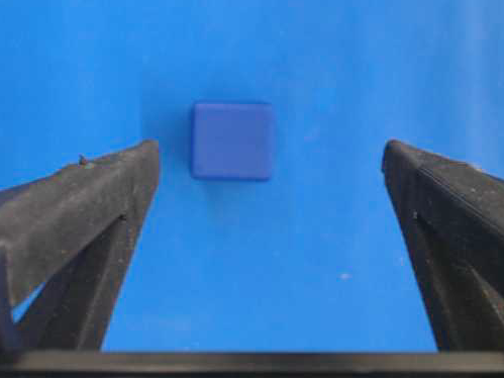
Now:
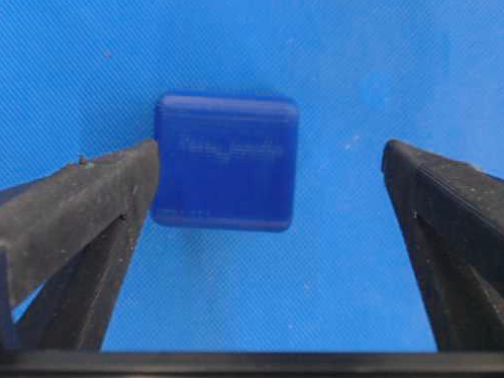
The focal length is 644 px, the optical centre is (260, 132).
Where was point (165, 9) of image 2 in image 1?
[192, 62]
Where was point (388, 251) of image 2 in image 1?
[333, 207]
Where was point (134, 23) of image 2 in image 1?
[174, 70]
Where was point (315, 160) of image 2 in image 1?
[286, 151]
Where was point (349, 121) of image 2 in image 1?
[307, 127]
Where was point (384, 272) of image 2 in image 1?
[331, 220]
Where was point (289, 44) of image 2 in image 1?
[268, 81]
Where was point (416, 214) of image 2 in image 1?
on the gripper
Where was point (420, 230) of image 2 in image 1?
on the gripper
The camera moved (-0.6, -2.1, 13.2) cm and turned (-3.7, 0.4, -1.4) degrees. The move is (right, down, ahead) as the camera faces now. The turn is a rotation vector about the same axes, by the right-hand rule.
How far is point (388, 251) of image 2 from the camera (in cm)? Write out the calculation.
Match in image 1: (333, 207)
Lens distortion: small
Without the rotation = (333, 207) rotated by (3.7, -0.4, 1.4) degrees = (327, 167)
Disparity in y = 167 - 251 = -84 px
Pixels from centre = 167 - 132 = 35 px
Depth = (focal length × move down - pixels from centre × move ahead) / disparity = (644 × (-2.1) - 35 × 13.2) / (-84) = (-1352.4 - 462) / (-84) = -1814.4 / (-84) = 21.6 cm
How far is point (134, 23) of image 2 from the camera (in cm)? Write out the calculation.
Match in image 1: (174, 70)
Lens distortion: small
Without the rotation = (174, 70) rotated by (3.7, -0.4, 1.4) degrees = (171, 25)
Disparity in x = 171 - 134 = 37 px
Pixels from centre = 171 - 260 = -89 px
Depth = (focal length × move right - pixels from centre × move ahead) / disparity = (644 × (-0.6) - (-89) × 13.2) / 37 = (-386.4 - (-1174.8)) / 37 = 788.4 / 37 = 21.3 cm
